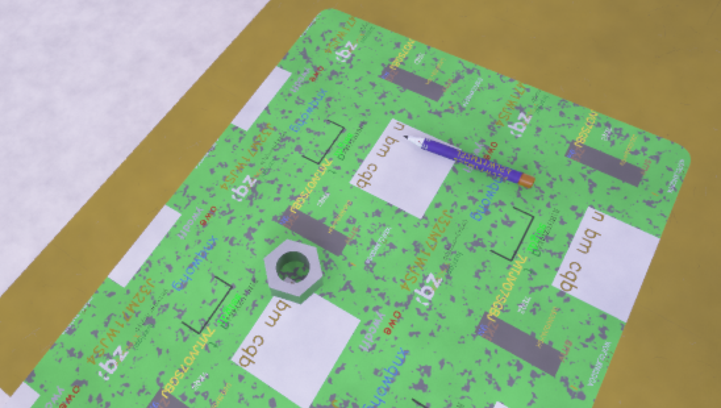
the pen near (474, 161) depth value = 41 centimetres
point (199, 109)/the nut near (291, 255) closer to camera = the nut near (291, 255)
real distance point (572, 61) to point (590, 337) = 24 centimetres
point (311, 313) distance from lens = 36 centimetres
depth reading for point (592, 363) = 35 centimetres
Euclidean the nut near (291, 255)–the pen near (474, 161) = 16 centimetres
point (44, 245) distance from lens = 120 centimetres
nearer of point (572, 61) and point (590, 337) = point (590, 337)
